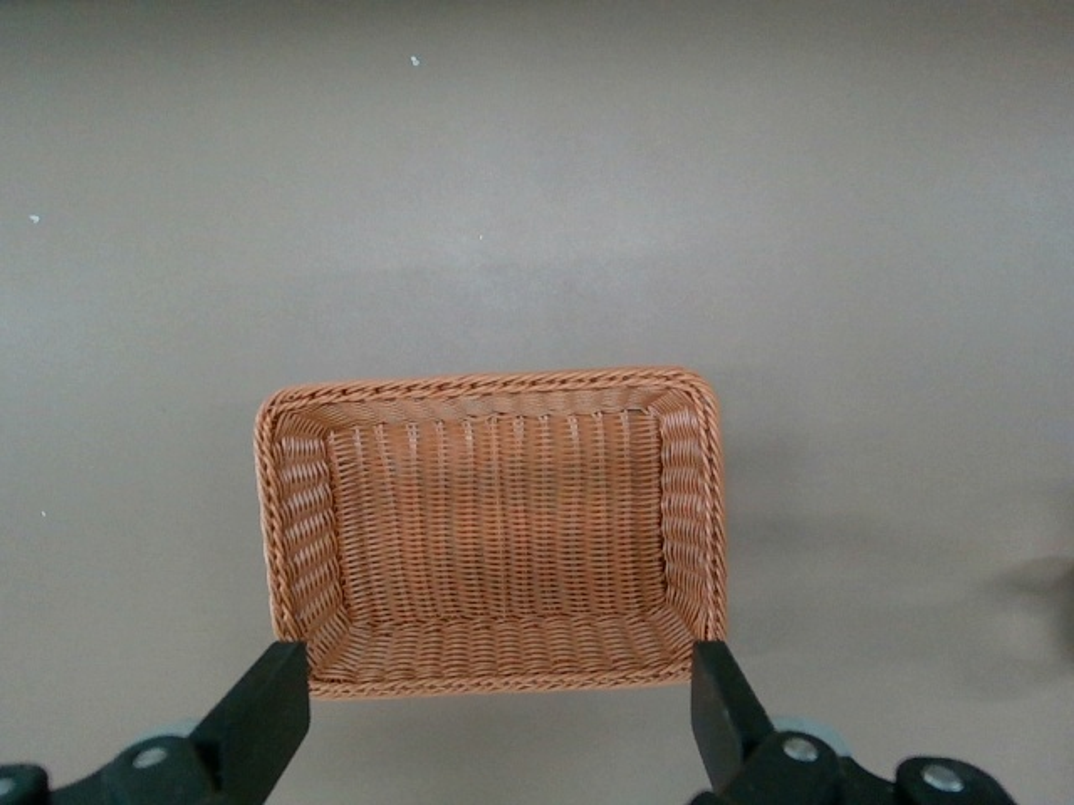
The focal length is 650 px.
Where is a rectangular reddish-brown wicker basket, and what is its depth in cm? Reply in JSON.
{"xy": [479, 532], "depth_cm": 54.4}
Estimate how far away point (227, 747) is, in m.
0.114
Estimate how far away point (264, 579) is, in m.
0.555
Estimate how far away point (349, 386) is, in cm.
48.3
